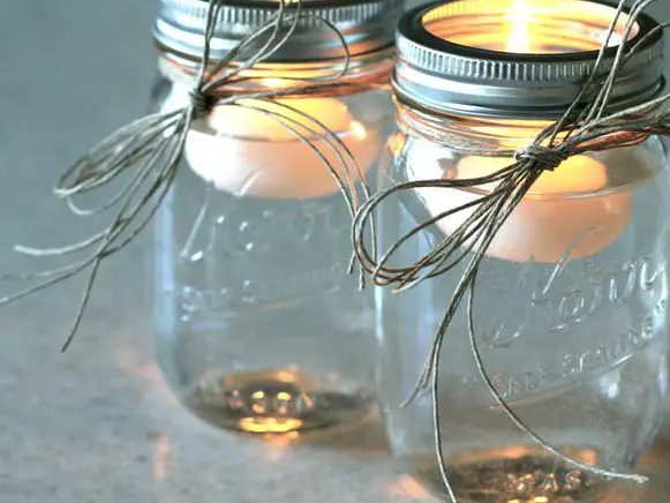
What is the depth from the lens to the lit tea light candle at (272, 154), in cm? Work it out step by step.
Edge pixels: (185, 148), (380, 148)
True size across the view ~ 5.5 cm
Size in pixels = 380 - 185 = 195 px
Focal length ~ 2310 px
Distance = focal length * true size / size in pixels = 2310 * 5.5 / 195 = 65.2 cm
